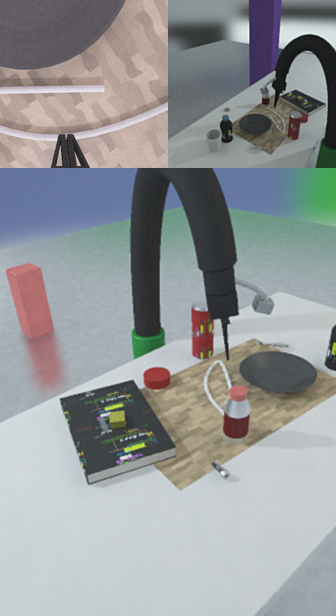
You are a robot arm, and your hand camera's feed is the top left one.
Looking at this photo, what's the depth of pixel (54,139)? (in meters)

About 0.189 m from the camera.

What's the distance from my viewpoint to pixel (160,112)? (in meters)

About 0.198 m from the camera.

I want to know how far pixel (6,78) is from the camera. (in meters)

0.173 m or so.

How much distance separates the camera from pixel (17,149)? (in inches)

Somewhere near 7.6 in.

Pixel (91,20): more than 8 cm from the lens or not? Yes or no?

yes

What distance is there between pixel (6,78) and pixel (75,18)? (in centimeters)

They're about 8.5 cm apart.

